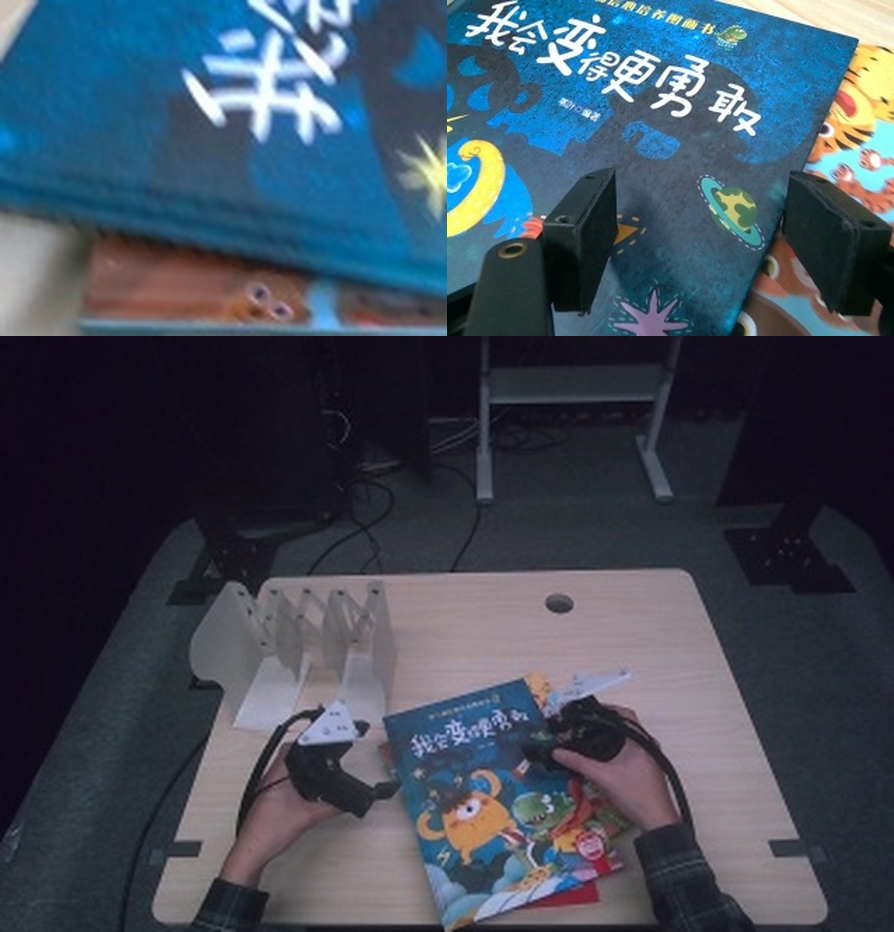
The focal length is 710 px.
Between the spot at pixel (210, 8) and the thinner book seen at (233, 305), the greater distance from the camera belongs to the spot at pixel (210, 8).
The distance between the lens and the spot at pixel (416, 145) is 15cm.
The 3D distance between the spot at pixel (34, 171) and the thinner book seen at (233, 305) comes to 5cm.
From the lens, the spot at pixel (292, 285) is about 14cm away.
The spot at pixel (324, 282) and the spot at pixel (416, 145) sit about 4cm from each other.
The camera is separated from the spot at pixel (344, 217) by 14cm.
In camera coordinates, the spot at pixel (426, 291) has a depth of 13cm.
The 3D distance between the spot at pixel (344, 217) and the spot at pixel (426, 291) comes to 2cm.
